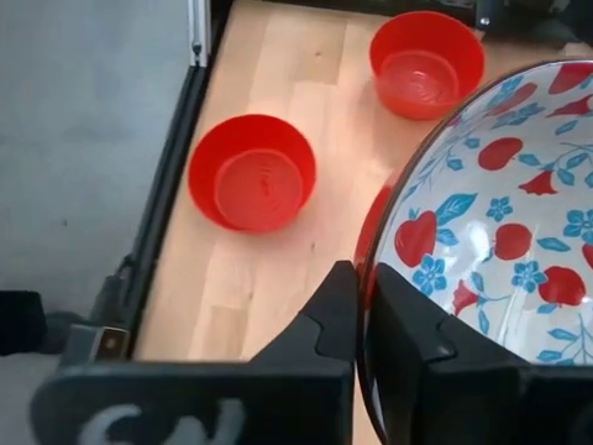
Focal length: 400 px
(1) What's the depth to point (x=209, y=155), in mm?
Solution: 401
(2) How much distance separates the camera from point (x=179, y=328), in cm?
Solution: 37.9
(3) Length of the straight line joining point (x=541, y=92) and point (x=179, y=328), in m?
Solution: 0.347
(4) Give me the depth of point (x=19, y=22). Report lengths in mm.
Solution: 1707
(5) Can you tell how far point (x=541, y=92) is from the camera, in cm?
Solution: 12.1
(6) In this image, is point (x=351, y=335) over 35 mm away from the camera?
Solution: Yes.
